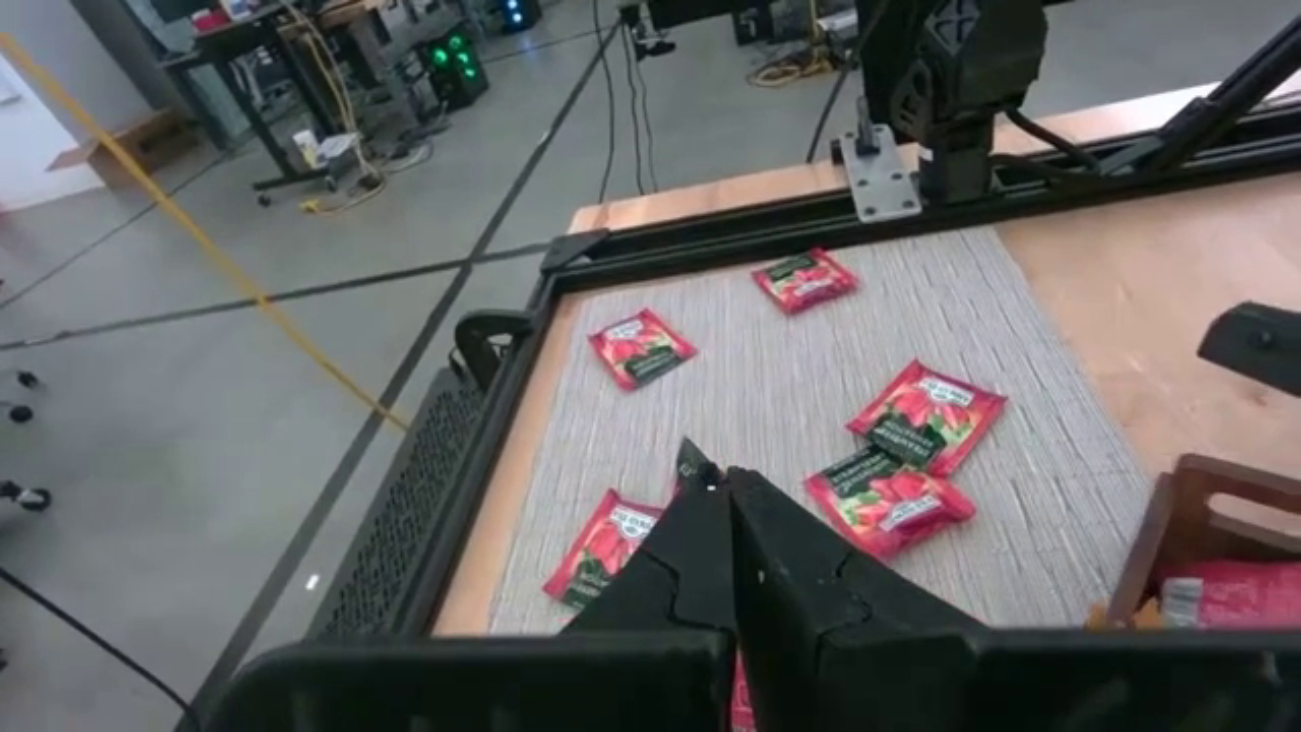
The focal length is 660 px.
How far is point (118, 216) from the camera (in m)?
4.55
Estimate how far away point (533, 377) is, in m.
0.54
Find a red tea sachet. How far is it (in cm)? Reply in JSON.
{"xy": [639, 346], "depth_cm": 53.0}
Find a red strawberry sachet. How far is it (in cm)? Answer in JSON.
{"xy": [806, 277], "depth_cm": 53.6}
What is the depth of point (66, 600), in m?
1.78
